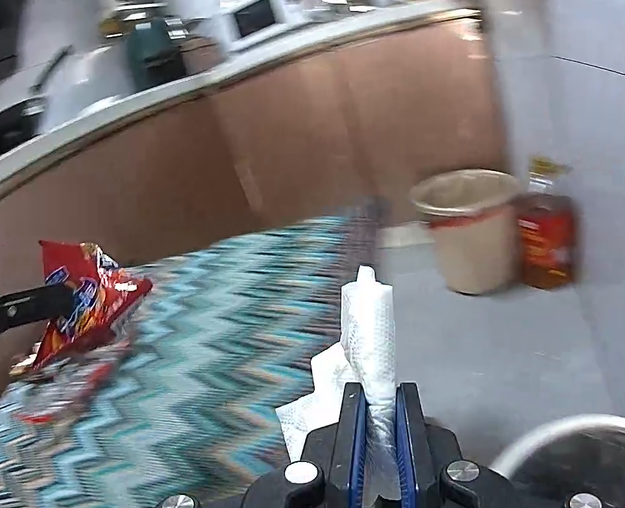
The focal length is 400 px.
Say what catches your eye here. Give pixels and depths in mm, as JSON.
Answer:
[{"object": "brown cabinets", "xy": [282, 153], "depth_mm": 1346}, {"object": "beige wastebasket", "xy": [469, 225], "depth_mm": 902}, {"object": "red wrapper", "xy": [81, 296], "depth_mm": 193}, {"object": "amber bottle", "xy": [547, 238], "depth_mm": 865}, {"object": "crumpled white paper tissue", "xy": [369, 323], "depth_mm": 116}]

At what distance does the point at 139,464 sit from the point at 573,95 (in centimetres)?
94.5

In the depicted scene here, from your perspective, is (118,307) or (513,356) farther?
(513,356)

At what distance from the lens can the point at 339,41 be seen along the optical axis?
1091 millimetres

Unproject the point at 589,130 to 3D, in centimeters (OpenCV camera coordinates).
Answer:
(52.3, -25.9, 61.1)

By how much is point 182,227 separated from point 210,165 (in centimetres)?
26.4

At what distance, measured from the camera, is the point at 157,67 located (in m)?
1.320

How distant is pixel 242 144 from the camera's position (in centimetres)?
137.5

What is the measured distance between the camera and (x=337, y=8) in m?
1.453

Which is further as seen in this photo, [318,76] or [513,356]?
[318,76]

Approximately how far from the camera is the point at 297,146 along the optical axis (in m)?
1.316

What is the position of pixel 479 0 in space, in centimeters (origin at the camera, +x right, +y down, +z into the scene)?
(38.7, -66.3, 79.9)

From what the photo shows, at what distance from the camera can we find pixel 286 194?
4.670 feet

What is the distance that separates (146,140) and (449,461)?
1128 mm

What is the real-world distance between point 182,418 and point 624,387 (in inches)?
28.43

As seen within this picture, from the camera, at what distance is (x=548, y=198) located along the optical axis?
857mm

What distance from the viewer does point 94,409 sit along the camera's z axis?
14.15 inches

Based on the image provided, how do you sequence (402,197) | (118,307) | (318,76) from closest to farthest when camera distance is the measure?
(118,307), (318,76), (402,197)
